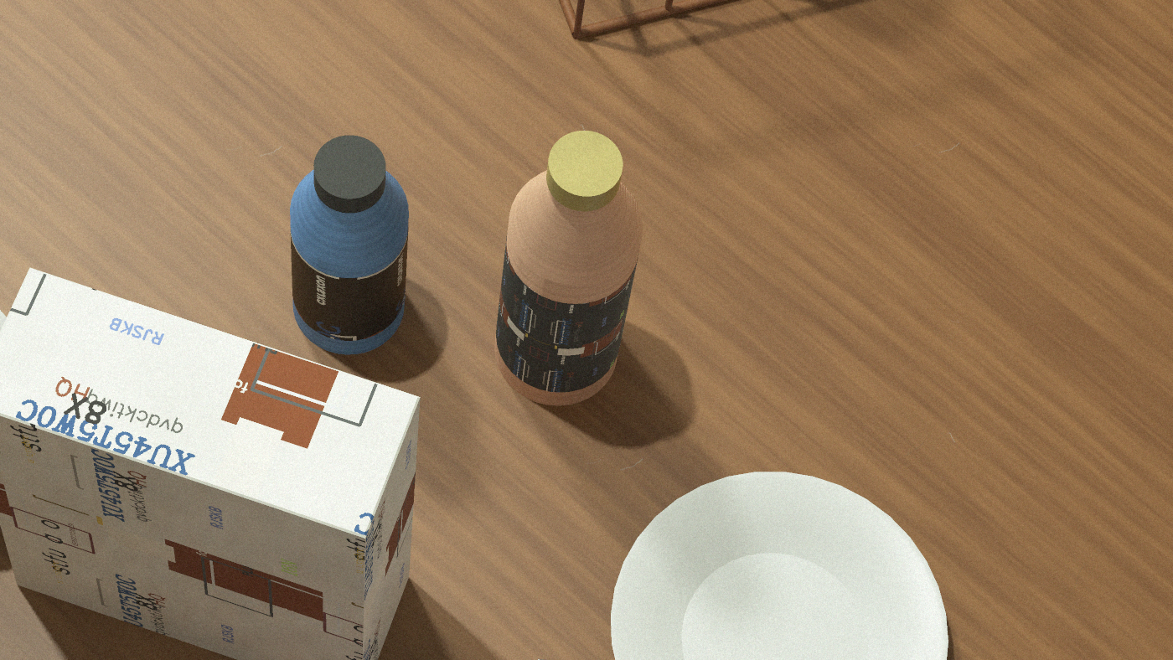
Taking the box @ column 201, row 479 as the reference, the spot at pixel column 772, row 306 is farther away by 0.3 metres.
The camera's distance to the bottle @ column 568, row 273 comes out to 1.2 metres.
The estimated depth of the spot at pixel column 665, row 554 from the camera is 1.3 metres.
Along the camera's viewing axis, the spot at pixel column 254, row 585 is 1.2 metres out.
The Euclidean distance from the bottle @ column 568, row 273 to the box @ column 201, row 479 measures 0.2 metres.
The camera sees the spot at pixel column 163, row 323 at a depth of 1.1 metres.
